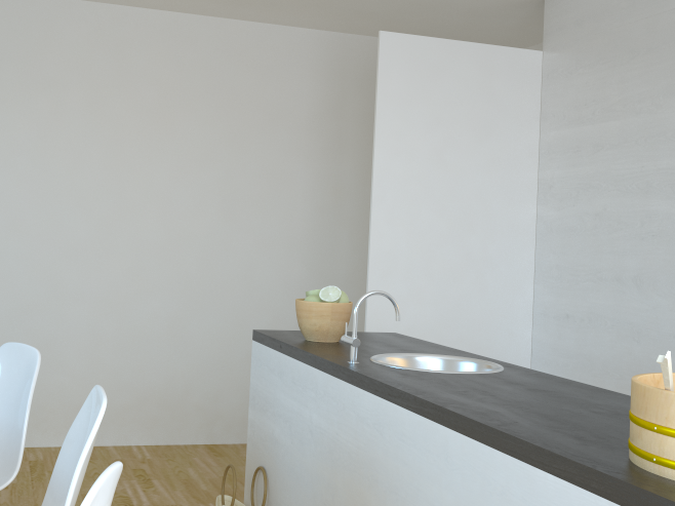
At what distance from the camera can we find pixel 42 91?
5321mm

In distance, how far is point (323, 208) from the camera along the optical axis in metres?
5.98

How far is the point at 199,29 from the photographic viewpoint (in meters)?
5.65

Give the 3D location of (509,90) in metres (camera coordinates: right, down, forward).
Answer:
(0.92, -0.87, 4.89)

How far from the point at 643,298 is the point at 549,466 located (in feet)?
8.82

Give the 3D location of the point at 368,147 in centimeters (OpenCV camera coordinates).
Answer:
(21, -71, 608)

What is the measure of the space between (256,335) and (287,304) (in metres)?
2.45

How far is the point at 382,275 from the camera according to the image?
15.3 ft

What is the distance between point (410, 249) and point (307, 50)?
1.87m

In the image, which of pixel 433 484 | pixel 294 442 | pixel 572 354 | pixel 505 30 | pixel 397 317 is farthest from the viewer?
pixel 505 30

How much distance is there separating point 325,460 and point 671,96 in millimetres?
2367

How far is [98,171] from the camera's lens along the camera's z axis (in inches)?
215

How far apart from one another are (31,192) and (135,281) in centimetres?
83

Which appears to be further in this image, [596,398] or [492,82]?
[492,82]

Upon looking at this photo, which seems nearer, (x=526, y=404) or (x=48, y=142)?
(x=526, y=404)

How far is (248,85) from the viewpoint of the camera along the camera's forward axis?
18.9 feet

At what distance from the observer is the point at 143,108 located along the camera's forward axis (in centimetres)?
554

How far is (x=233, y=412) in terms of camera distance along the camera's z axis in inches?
228

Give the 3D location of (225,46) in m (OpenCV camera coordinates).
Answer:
(-0.72, -1.32, 5.71)

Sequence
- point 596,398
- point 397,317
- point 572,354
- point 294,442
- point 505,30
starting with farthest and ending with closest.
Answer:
point 505,30 > point 572,354 > point 294,442 > point 397,317 > point 596,398

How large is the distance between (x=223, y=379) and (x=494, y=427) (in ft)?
13.4

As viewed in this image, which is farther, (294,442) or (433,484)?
(294,442)

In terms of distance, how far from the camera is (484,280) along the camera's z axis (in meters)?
4.87
